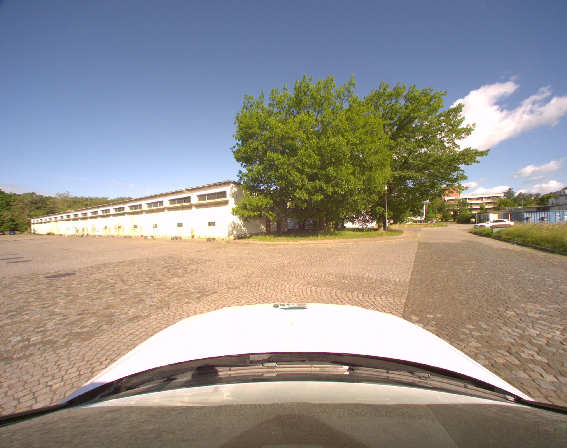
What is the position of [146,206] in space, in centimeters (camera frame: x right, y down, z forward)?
(-2015, -228, 3031)

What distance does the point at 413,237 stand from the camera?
71.0ft

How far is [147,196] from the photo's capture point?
29.3 m

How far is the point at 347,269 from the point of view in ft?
22.9

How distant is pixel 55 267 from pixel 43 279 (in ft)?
8.65

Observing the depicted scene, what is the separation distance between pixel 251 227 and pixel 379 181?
13174mm

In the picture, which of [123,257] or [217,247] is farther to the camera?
[217,247]

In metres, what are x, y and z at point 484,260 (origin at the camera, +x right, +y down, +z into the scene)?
(7.29, 1.39, 7.86)

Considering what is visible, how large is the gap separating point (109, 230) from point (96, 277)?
40.3 m

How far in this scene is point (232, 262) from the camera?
8691 millimetres

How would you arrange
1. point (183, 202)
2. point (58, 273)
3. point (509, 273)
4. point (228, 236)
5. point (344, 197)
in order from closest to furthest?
point (509, 273)
point (58, 273)
point (344, 197)
point (228, 236)
point (183, 202)

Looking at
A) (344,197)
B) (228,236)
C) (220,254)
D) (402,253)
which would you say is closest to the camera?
(402,253)

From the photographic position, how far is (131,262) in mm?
9183

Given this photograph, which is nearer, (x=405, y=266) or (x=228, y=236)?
(x=405, y=266)

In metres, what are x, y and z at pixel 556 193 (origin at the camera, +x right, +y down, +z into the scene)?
(46.32, -5.06, 36.53)

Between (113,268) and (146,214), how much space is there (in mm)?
26348

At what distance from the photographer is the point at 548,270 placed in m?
6.40

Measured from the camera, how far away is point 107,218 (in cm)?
3817

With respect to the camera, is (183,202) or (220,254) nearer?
(220,254)

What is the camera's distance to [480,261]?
7.81 metres

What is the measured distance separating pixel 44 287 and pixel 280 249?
9448mm

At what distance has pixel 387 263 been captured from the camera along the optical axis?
7.81m

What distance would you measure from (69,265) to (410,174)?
27199 mm
